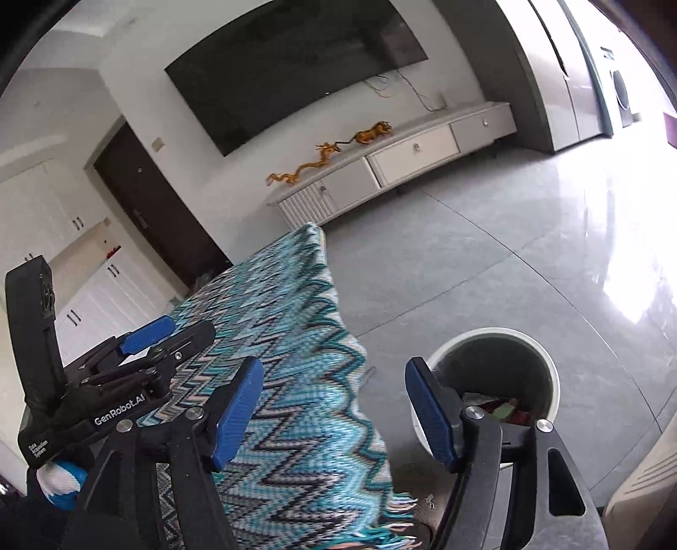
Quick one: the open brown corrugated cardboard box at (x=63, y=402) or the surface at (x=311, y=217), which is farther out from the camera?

I don't see any open brown corrugated cardboard box in this image.

